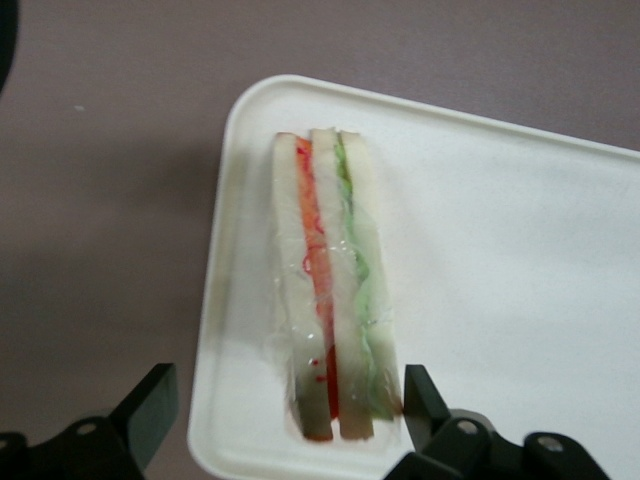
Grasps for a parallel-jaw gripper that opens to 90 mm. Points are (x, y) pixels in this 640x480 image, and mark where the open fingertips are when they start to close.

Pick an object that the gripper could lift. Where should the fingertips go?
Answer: [[250, 271], [407, 262]]

